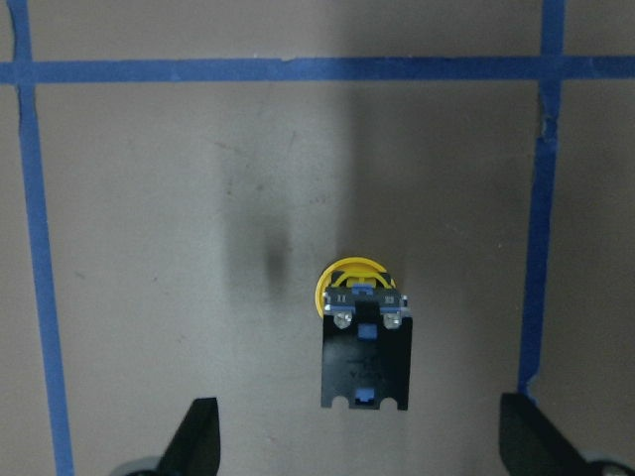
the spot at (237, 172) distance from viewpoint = 216 mm
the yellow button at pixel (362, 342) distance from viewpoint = 151 mm
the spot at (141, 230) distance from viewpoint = 222 mm
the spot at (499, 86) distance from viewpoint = 205 mm
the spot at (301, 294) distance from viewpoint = 225 mm
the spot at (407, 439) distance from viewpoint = 237 mm
